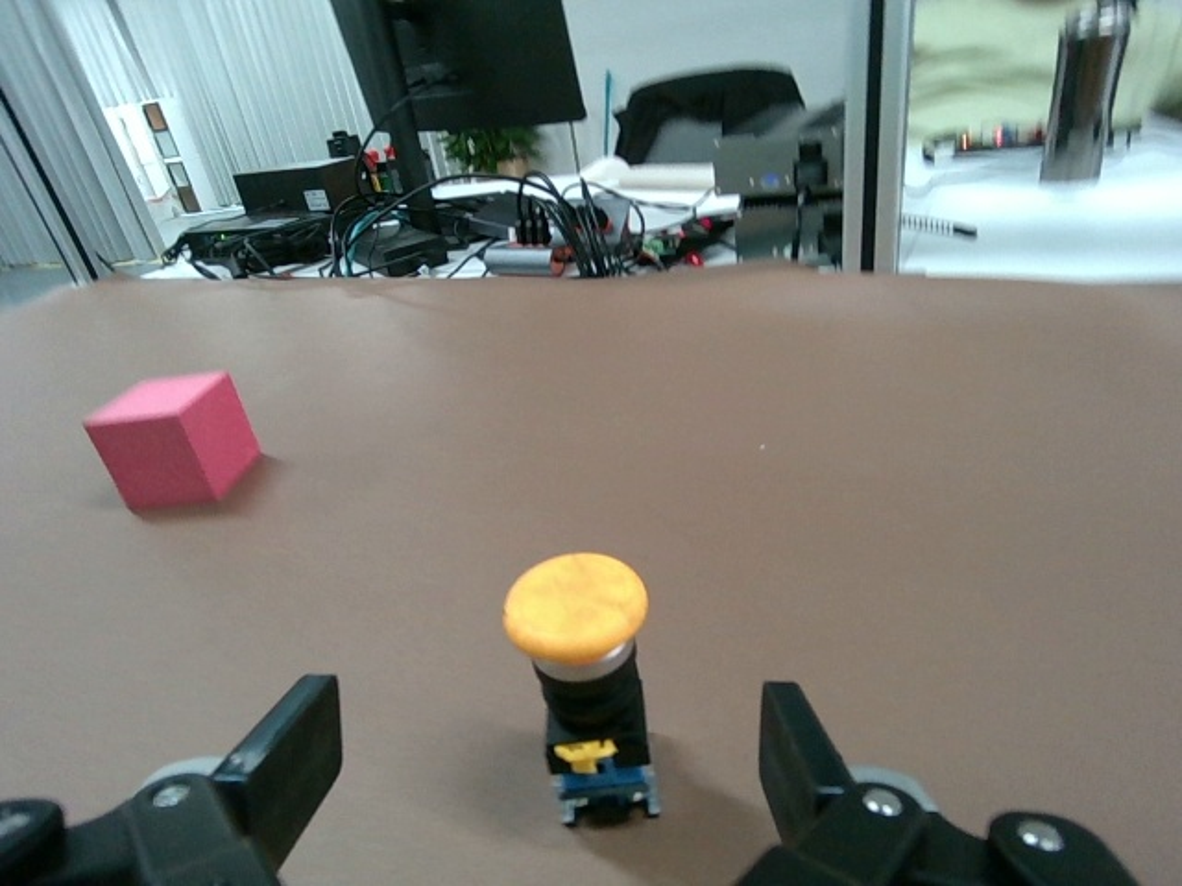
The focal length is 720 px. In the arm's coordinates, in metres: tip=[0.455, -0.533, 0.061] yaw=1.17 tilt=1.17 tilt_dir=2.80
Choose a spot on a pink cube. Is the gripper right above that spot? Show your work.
Pink cube: at (174, 442)
Spot straight below the gripper: (594, 883)
Gap right in the image: about -0.232 m
Gap up in the image: about 0.240 m
Image right, in the arm's axes = (cos(yaw), sin(yaw)) = (cos(1.17), sin(1.17)) = (0.390, 0.921)
Image up, in the arm's axes = (-sin(yaw), cos(yaw)) = (-0.921, 0.390)
Move = gap right * image right + gap up * image up = -0.232 * (0.390, 0.921) + 0.240 * (-0.921, 0.390) = (-0.312, -0.120) m
New position = tip + move = (0.455, -0.533) + (-0.312, -0.120) = (0.143, -0.653) m
Distance to move = sqrt((-0.312)^2 + (-0.120)^2) = 0.334 m
Lined up (within 0.02 m)? 0.334 >= 0.02, so no
